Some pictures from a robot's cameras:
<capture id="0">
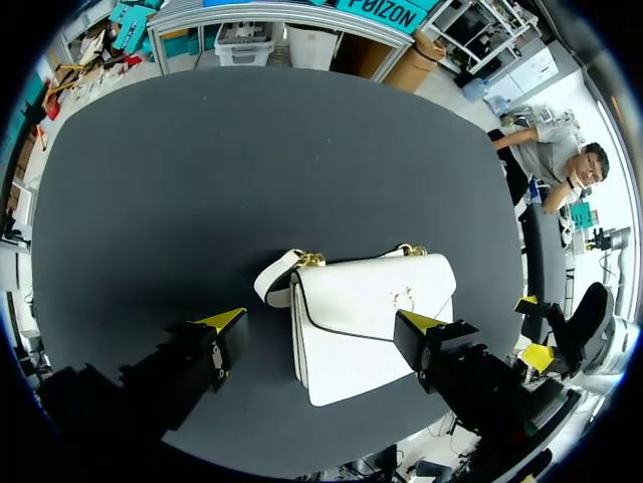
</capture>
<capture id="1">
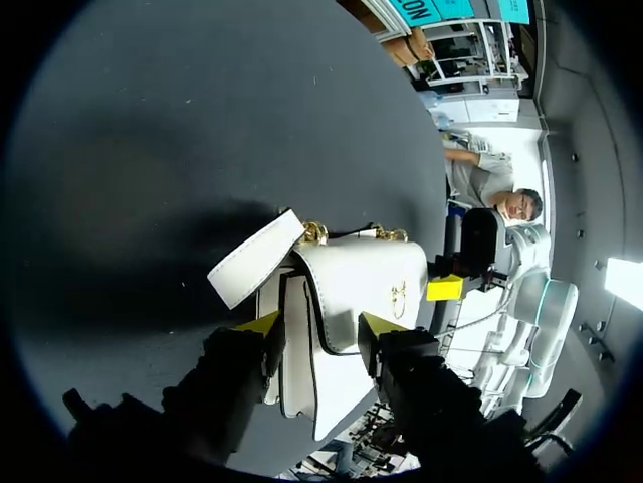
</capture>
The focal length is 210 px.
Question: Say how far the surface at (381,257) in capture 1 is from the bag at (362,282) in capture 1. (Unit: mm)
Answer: 37

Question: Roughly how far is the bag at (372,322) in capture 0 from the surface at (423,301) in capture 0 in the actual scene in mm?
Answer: 69

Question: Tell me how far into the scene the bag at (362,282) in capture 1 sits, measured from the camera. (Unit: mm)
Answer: 122

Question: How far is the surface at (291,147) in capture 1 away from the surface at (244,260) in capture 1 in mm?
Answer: 97

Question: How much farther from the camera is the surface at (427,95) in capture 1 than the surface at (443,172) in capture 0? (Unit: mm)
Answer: 2170

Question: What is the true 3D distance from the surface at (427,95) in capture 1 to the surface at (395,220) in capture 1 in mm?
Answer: 3567

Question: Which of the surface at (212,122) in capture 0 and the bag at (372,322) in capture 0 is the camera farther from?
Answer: surface at (212,122) in capture 0

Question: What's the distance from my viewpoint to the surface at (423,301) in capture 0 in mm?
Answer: 203

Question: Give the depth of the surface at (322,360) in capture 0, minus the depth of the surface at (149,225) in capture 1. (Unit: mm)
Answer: 84

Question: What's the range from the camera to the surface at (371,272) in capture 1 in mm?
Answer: 132

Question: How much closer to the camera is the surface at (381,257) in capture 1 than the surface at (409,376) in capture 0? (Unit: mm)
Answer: 104

